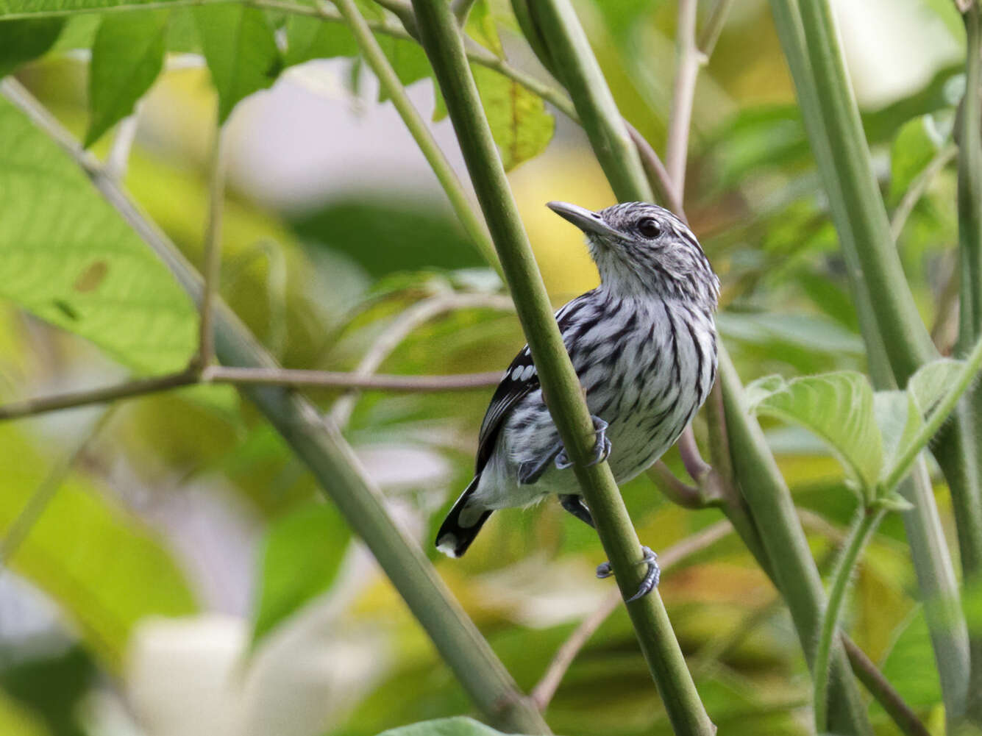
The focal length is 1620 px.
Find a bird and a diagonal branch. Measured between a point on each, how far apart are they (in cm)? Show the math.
Bird: pixel (613, 369), depth ~ 38.5 cm
Diagonal branch: pixel (610, 607), depth ~ 38.6 cm
Difference across the image ~ 5.7 cm
Depth difference = 38.6 - 38.5 = 0.1 cm
Straight-line distance = sqrt(difference across the image**2 + depth difference**2) = sqrt(5.7**2 + 0.1**2) = 5.7 cm
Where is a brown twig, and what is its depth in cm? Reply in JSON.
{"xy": [349, 380], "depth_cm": 38.2}
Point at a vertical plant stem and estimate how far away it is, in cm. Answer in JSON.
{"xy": [212, 251], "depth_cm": 38.1}
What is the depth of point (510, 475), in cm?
40.1
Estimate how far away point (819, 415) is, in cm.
27.9
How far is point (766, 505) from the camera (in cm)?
32.2
